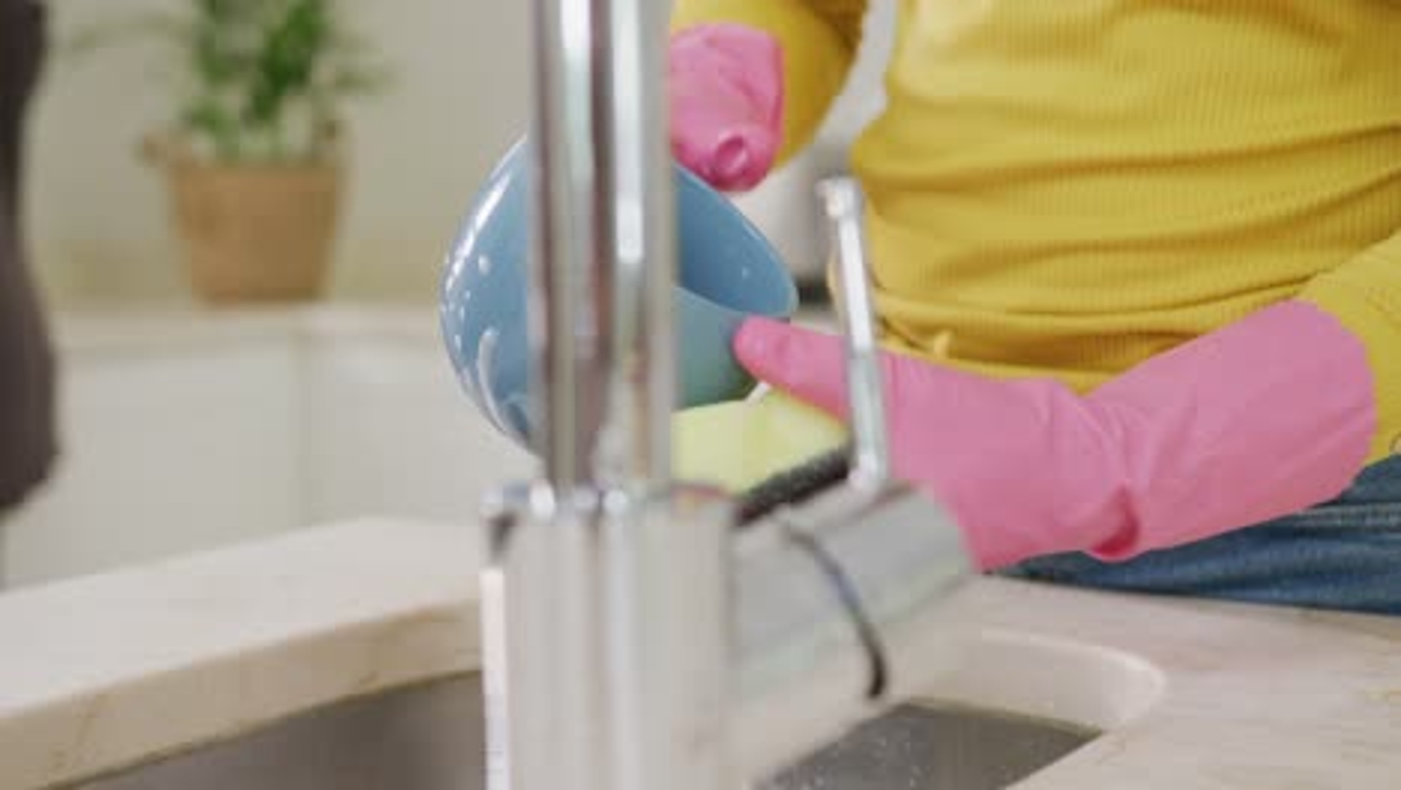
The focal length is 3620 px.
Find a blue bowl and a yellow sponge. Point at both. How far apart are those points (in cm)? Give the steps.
Blue bowl: at (699, 309), depth: about 131.4 cm
Yellow sponge: at (749, 441), depth: about 137.5 cm
Gap across the image: about 5.2 cm
Depth gap = 137.5 - 131.4 = 6.1 cm
Total distance = sqrt(gap across the image^2 + depth gap^2) = sqrt(5.2^2 + 6.1^2) = 8.0 cm
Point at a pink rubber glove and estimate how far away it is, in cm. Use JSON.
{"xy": [1115, 441], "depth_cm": 137.4}
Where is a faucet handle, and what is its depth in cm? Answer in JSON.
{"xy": [857, 330], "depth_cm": 99.5}
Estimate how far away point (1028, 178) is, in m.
1.54
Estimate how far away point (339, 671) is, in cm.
146.7
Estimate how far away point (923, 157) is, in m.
1.57
